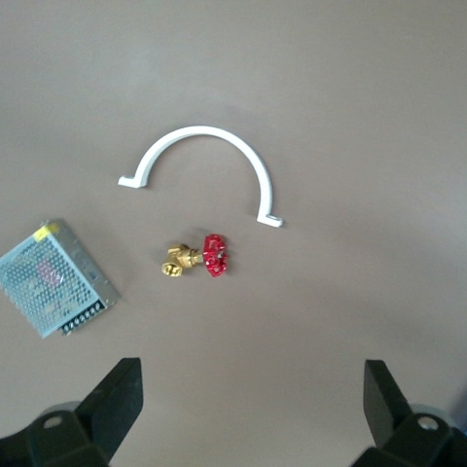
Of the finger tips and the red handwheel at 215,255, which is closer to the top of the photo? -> the red handwheel at 215,255
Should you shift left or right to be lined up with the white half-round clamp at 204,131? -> left
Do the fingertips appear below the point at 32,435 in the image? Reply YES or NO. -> NO
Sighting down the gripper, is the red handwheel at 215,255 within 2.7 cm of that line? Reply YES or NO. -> NO
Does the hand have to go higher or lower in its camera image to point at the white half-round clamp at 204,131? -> up
